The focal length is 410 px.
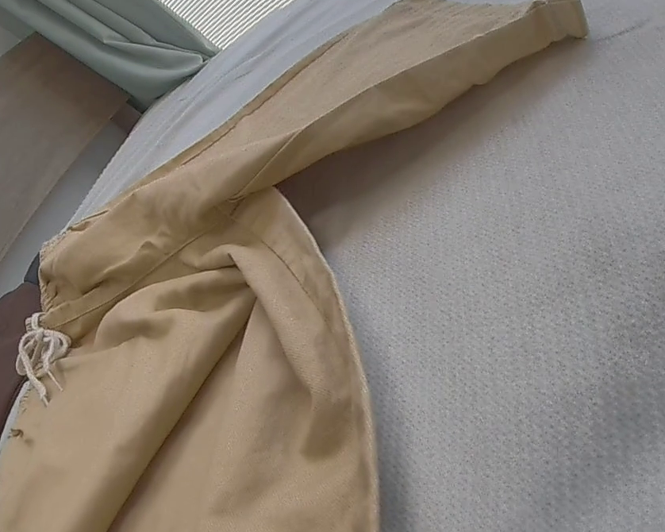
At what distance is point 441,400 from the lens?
0.323 ft

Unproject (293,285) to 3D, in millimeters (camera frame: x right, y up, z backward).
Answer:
(-14, -7, -148)

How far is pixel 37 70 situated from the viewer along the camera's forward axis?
1057mm

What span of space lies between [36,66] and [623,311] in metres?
1.499

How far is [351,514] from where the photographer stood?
0.084m

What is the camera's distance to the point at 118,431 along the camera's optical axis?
152 millimetres

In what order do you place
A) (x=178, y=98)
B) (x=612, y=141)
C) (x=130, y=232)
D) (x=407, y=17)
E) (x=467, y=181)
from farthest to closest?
(x=178, y=98)
(x=407, y=17)
(x=130, y=232)
(x=467, y=181)
(x=612, y=141)

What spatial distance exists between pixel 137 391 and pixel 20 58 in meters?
1.394

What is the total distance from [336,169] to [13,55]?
54.25 inches

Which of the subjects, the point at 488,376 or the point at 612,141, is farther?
the point at 612,141

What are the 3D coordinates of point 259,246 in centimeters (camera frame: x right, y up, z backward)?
(-3.1, 0.9, -17.5)

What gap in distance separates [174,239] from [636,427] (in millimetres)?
228

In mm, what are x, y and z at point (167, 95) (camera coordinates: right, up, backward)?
(-466, 526, -1168)

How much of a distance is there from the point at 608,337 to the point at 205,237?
7.04 inches

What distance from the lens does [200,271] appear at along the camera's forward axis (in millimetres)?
205

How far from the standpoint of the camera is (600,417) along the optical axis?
2.94 inches

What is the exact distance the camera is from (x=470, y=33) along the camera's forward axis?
20.6cm

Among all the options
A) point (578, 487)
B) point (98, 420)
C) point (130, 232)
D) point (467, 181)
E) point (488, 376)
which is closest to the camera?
point (578, 487)

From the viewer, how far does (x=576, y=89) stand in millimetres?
148

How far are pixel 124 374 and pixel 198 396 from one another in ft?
0.196

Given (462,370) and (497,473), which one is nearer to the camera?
(497,473)

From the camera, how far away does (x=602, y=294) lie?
9.3 centimetres

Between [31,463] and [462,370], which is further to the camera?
[31,463]
